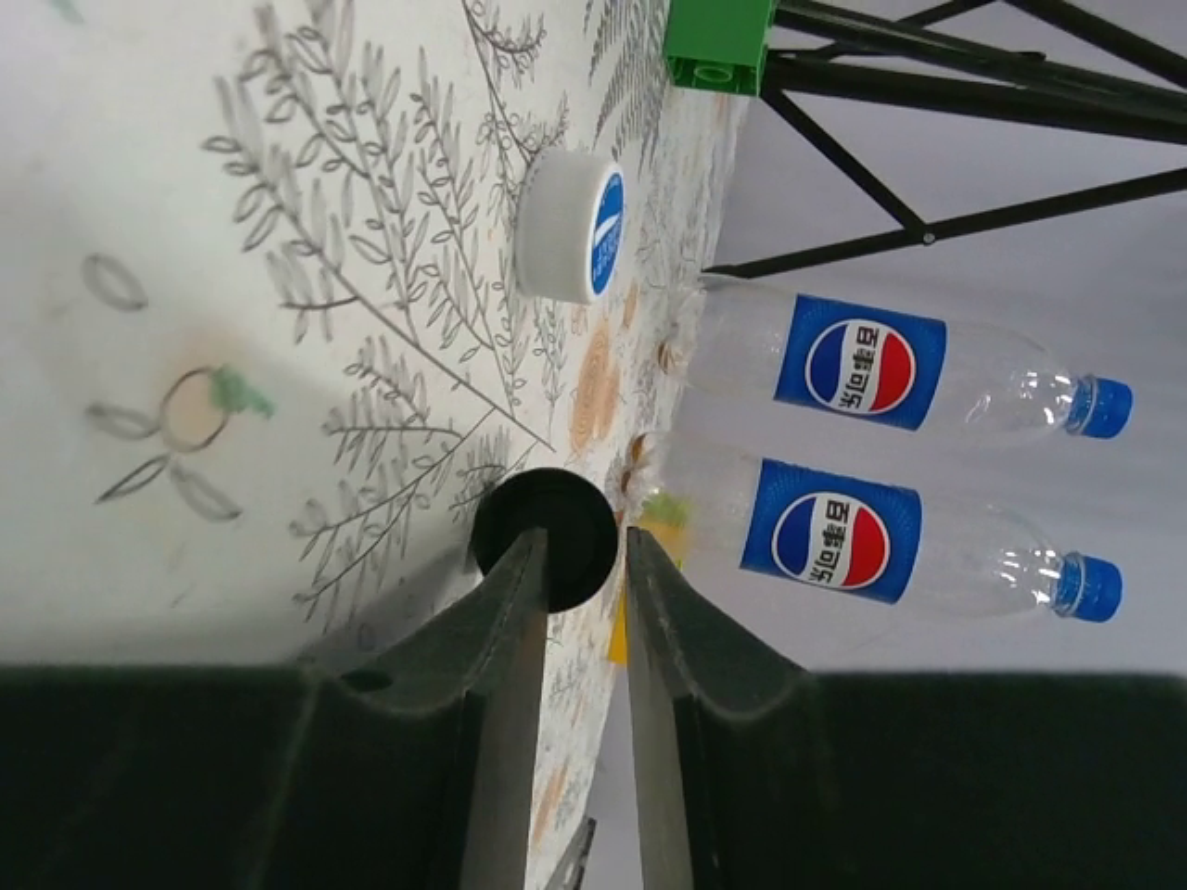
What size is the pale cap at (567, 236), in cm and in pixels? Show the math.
Actual size ≈ 2.9 cm
Edges: (556, 301), (582, 153)
Size in pixels = √((582 - 556)² + (301 - 153)²) = 150 px
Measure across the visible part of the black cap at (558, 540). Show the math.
Actual size ≈ 3.0 cm
Edges: (483, 497), (611, 570)
Size in pixels = √((611 - 483)² + (570 - 497)²) = 147 px
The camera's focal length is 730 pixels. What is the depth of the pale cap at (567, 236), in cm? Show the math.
Depth = focal length × actual size / size in pixels = 730 × 2.9 / 150 = 14.1 cm
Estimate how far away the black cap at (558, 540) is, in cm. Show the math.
Depth = focal length × actual size / size in pixels = 730 × 3.0 / 147 = 14.9 cm
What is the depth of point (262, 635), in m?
0.086
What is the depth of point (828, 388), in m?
0.374
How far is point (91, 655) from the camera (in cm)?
6.1
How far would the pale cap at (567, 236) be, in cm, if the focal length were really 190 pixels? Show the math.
Depth = focal length × actual size / size in pixels = 190 × 2.9 / 150 = 3.7 cm
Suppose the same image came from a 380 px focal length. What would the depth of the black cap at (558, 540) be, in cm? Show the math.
Depth = focal length × actual size / size in pixels = 380 × 3.0 / 147 = 7.8 cm
